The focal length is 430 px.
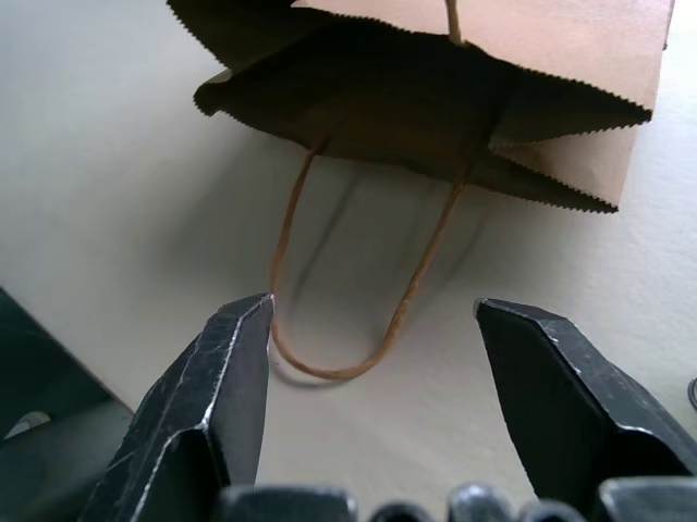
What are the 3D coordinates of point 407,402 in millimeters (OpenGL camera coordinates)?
(23, -49, -149)

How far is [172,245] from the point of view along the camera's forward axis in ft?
0.694

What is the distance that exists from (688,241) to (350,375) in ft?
0.440

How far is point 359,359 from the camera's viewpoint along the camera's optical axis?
0.525 ft

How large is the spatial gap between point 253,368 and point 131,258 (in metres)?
0.164

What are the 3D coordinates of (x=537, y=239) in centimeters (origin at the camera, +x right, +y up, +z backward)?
(7.5, 0.8, -16.6)

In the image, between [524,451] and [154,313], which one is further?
[154,313]

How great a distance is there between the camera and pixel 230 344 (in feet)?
0.233

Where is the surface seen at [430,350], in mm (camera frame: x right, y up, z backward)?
(32, -33, -156)

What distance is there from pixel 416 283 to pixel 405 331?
20 mm

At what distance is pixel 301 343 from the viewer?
0.168 metres

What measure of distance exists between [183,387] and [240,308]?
23mm

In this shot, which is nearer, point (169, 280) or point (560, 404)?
point (560, 404)

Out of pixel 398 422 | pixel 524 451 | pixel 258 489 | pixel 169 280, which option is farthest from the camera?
pixel 169 280

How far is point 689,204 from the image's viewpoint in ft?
0.534

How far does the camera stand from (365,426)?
148 millimetres

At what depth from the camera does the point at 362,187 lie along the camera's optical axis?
0.199 m

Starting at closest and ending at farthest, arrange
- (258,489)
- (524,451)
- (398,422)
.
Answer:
(258,489) → (524,451) → (398,422)

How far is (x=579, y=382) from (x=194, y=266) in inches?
6.82

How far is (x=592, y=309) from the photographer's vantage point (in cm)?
15.2

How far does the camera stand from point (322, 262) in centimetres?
18.4
